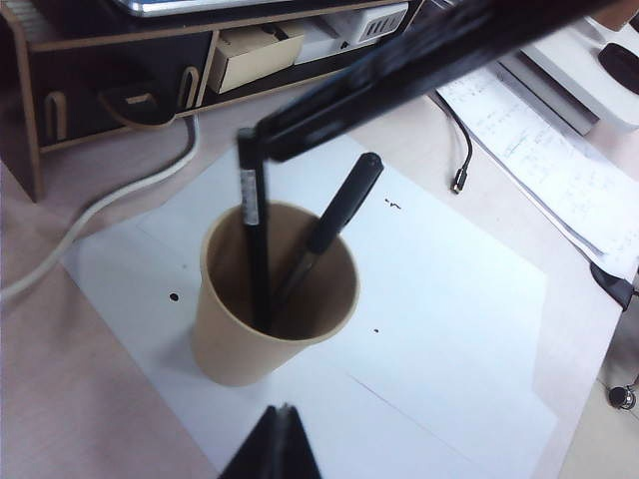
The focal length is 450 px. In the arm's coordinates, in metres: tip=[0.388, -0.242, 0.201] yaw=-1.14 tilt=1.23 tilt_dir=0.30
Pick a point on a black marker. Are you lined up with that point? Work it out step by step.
Black marker: pixel (345, 203)
Where the gripper would land if lowered vertically: below the image
Error right in the image ~ 0.033 m
Error up in the image ~ 0.115 m
Image right, in the arm's axes = (cos(yaw), sin(yaw)) = (cos(-1.14), sin(-1.14)) = (0.418, -0.909)
Image up, in the arm's axes = (-sin(yaw), cos(yaw)) = (0.909, 0.418)
Move = error right * image right + error up * image up = 0.033 * (0.418, -0.909) + 0.115 * (0.909, 0.418) = (0.118, 0.018) m
New position = tip + move = (0.388, -0.242) + (0.118, 0.018) = (0.506, -0.224) m
Length of the move = sqrt(0.118**2 + 0.018**2) = 0.119 m
Lined up (within 0.02 m)? 0.119 >= 0.02, so no
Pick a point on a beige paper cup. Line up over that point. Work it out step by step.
Beige paper cup: pixel (239, 338)
Where the gripper would land if lowered vertically: below the image
Error right in the image ~ 0.000 m
Error up in the image ~ 0.060 m
Image right, in the arm's axes = (cos(yaw), sin(yaw)) = (cos(-1.14), sin(-1.14)) = (0.418, -0.909)
Image up, in the arm's axes = (-sin(yaw), cos(yaw)) = (0.909, 0.418)
Move = error right * image right + error up * image up = 0.000 * (0.418, -0.909) + 0.060 * (0.909, 0.418) = (0.055, 0.025) m
New position = tip + move = (0.388, -0.242) + (0.055, 0.025) = (0.443, -0.217) m
Length of the move = sqrt(0.055**2 + 0.025**2) = 0.060 m
Lined up before the move (within 0.02 m)? 0.060 >= 0.02, so no
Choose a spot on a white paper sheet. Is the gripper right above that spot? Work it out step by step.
White paper sheet: pixel (448, 328)
Where the gripper would land if lowered vertically: below the image
Error right in the image ~ 0.170 m
Error up in the image ~ 0.143 m
Image right, in the arm's axes = (cos(yaw), sin(yaw)) = (cos(-1.14), sin(-1.14)) = (0.418, -0.909)
Image up, in the arm's axes = (-sin(yaw), cos(yaw)) = (0.909, 0.418)
Move = error right * image right + error up * image up = 0.170 * (0.418, -0.909) + 0.143 * (0.909, 0.418) = (0.201, -0.095) m
New position = tip + move = (0.388, -0.242) + (0.201, -0.095) = (0.589, -0.337) m
Length of the move = sqrt(0.201**2 + (-0.095)**2) = 0.222 m
Lined up (within 0.02 m)? 0.222 >= 0.02, so no
